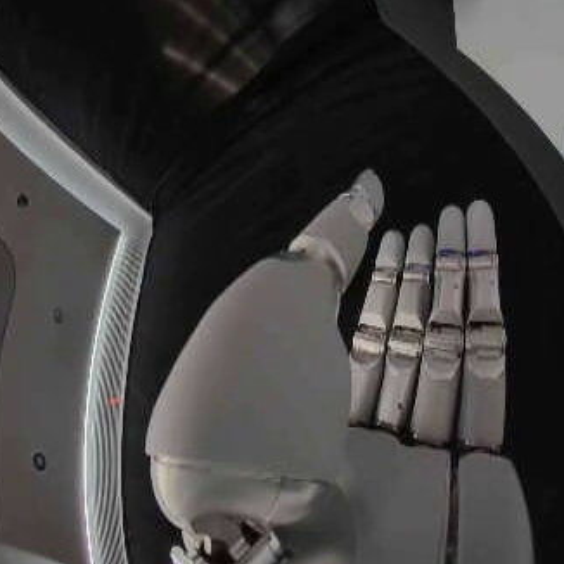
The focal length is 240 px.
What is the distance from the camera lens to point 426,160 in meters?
0.595

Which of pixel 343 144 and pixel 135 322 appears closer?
pixel 343 144

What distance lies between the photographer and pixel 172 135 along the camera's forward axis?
1.268 metres

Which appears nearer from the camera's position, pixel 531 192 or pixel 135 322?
pixel 531 192

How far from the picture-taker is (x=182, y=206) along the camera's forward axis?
138.7cm

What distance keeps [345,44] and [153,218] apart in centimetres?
156.0

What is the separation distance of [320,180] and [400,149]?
29.2 cm

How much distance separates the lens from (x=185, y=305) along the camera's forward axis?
1044 mm

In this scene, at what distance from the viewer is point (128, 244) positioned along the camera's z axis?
1.438 m

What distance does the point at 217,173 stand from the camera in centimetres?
125.7

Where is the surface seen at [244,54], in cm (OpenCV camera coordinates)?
(-22.8, -92.1, 99.6)

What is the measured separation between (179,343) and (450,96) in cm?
135.5

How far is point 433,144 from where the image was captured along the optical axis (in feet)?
1.950

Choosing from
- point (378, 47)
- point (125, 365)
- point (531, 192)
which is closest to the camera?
point (531, 192)

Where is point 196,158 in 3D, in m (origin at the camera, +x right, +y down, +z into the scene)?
(-0.566, -0.628, 1.405)

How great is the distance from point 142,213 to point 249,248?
1.136m

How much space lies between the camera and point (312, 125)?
3.066ft

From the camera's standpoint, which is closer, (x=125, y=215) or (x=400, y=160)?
(x=400, y=160)

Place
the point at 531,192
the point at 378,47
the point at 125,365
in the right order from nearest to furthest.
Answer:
the point at 531,192
the point at 378,47
the point at 125,365

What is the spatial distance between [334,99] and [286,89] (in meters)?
0.364

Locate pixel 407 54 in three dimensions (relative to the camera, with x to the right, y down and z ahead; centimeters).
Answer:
(52.7, -84.8, 77.6)

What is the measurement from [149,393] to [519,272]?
1441 millimetres

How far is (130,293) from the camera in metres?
1.382
